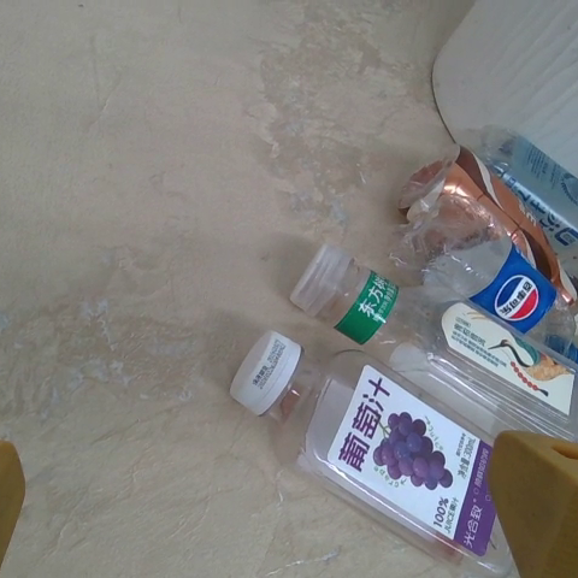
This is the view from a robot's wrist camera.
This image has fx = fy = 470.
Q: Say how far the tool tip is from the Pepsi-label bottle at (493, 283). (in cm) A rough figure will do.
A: around 22 cm
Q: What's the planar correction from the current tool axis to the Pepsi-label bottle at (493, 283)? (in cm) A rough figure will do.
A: 14 cm right, then 4 cm down
